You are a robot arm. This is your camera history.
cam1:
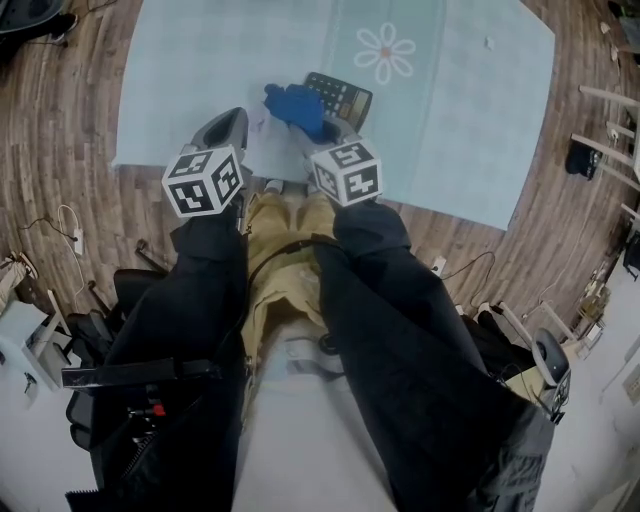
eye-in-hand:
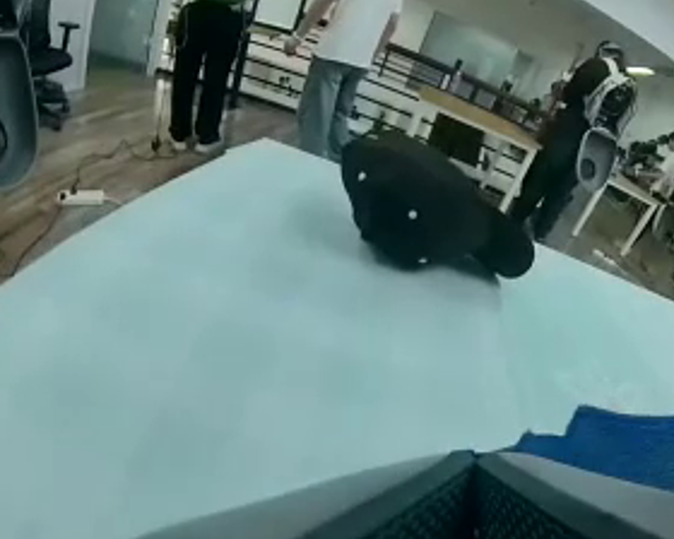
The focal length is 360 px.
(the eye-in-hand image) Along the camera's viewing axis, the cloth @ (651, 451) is 0.099 m out.
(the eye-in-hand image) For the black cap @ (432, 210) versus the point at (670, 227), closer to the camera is the black cap @ (432, 210).
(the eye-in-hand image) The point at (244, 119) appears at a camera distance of 3.124 m.
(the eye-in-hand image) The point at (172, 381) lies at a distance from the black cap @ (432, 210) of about 0.274 m.
